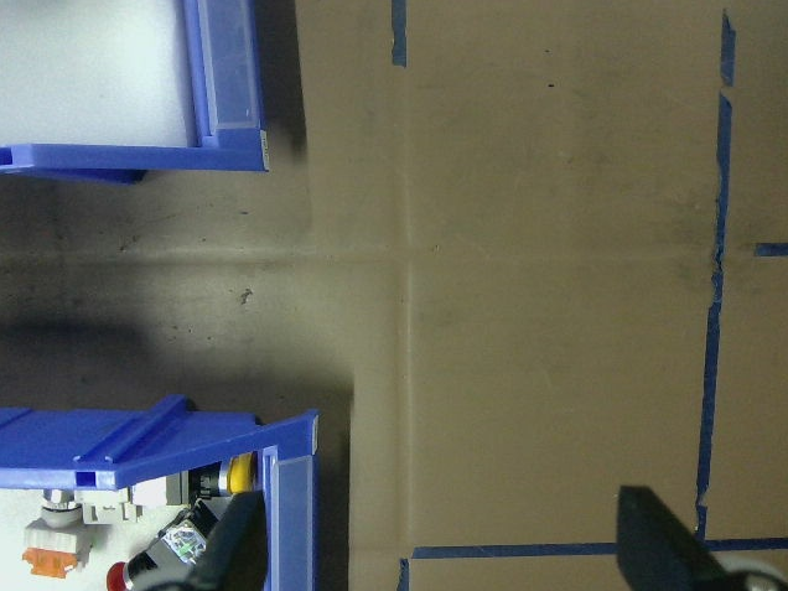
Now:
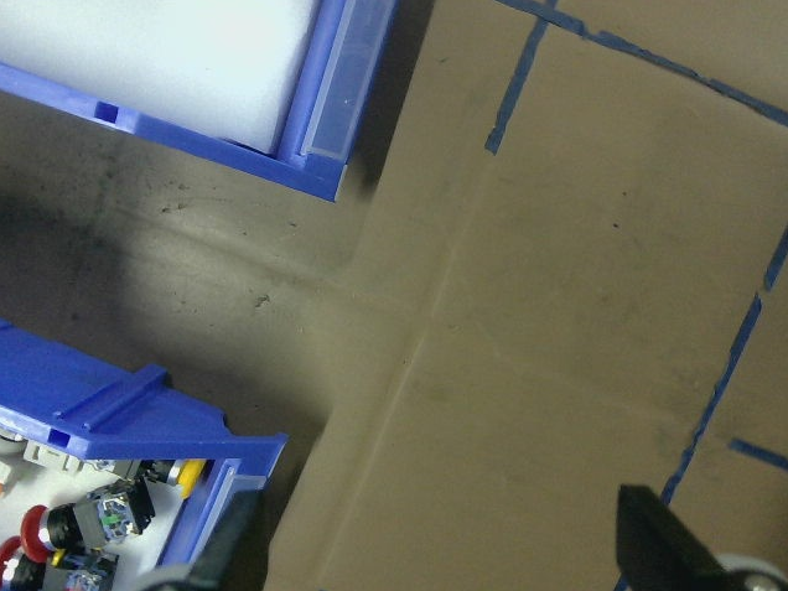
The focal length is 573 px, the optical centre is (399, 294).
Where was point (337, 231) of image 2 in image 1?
[288, 201]
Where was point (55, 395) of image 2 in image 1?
[75, 445]
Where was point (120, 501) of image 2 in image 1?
[186, 528]
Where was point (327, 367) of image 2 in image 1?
[332, 334]
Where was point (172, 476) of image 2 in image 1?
[223, 486]
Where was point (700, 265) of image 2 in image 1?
[651, 89]
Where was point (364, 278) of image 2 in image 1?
[332, 235]
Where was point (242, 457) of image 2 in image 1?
[277, 443]
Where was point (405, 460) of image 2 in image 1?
[443, 393]
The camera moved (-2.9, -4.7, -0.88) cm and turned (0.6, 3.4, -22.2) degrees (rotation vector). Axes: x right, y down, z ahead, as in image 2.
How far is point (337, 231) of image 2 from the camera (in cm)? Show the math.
Same point in image 1: (288, 201)
Lens distortion: small
Without the rotation = (288, 201) rotated by (-0.6, -3.4, 22.2) degrees = (296, 164)
Parallax in y = 164 − 231 = -67 px
Pixels from centre = 164 − 294 = -130 px
Depth = (focal length × move down − pixels from centre × move ahead) ÷ parallax = (573 × (-4.7) − (-130) × (-0.88)) ÷ (-67) = (-2693.1 − 114.4) ÷ (-67) = -2807.5 ÷ (-67) = 41.9 cm
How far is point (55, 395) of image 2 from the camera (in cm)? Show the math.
Same point in image 1: (75, 445)
Lens distortion: small
Without the rotation = (75, 445) rotated by (-0.6, -3.4, 22.2) degrees = (-8, 311)
Parallax in y = 311 − 395 = -84 px
Pixels from centre = 311 − 294 = 17 px
Depth = (focal length × move down − pixels from centre × move ahead) ÷ parallax = (573 × (-4.7) − 17 × (-0.88)) ÷ (-84) = (-2693.1 − (-14.96)) ÷ (-84) = -2678.14 ÷ (-84) = 31.9 cm
